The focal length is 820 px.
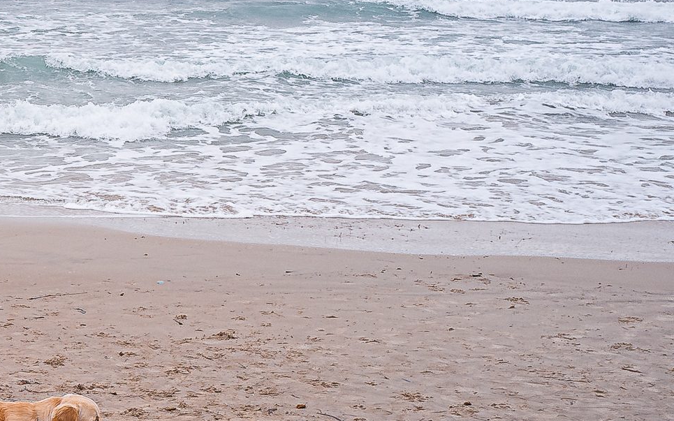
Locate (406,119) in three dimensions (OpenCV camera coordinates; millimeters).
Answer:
(1105, -1504, 13860)

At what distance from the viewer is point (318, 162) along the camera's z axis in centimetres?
1114

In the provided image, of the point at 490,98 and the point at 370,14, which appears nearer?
the point at 490,98

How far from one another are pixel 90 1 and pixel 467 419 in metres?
26.0

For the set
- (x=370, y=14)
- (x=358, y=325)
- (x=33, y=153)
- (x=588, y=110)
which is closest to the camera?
(x=358, y=325)

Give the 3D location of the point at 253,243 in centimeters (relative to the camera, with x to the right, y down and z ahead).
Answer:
(-80, 31, 770)

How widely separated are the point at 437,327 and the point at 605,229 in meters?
3.65

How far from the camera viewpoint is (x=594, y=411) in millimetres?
4892

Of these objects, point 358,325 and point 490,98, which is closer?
point 358,325

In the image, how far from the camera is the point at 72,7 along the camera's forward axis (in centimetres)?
2590

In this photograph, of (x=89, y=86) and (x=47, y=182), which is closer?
(x=47, y=182)

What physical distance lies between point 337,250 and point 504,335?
2149 millimetres

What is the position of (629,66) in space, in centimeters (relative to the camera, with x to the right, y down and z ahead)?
(610, -303, 1855)

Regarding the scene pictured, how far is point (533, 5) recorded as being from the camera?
30.7m

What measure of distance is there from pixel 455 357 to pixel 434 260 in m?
2.11

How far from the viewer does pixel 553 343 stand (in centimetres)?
584

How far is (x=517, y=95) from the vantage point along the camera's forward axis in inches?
629

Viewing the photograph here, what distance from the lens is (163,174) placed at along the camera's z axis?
33.5 feet

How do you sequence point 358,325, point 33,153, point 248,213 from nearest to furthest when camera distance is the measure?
point 358,325 < point 248,213 < point 33,153

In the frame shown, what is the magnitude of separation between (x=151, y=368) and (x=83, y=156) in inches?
263

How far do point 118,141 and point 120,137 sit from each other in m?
0.12

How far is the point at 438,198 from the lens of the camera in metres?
9.77

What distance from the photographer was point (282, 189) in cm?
980
